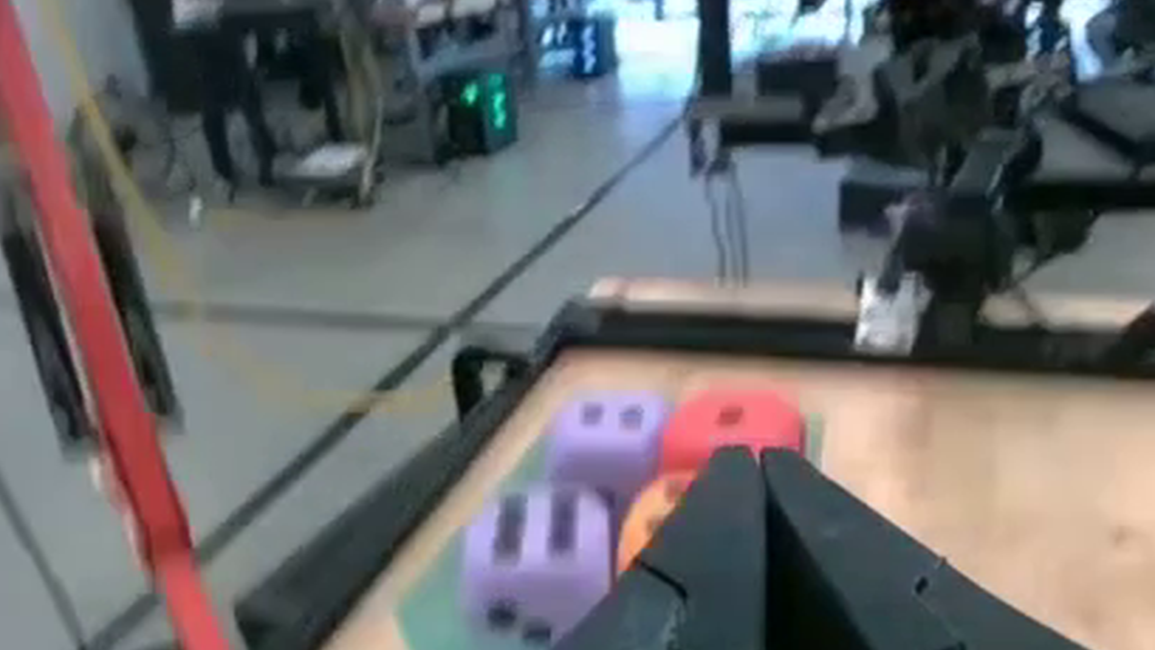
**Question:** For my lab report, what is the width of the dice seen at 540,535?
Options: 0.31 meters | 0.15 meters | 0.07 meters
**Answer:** 0.07 meters

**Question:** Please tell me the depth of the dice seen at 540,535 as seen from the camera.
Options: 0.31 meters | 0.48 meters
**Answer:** 0.48 meters

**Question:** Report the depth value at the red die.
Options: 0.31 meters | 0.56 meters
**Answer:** 0.56 meters

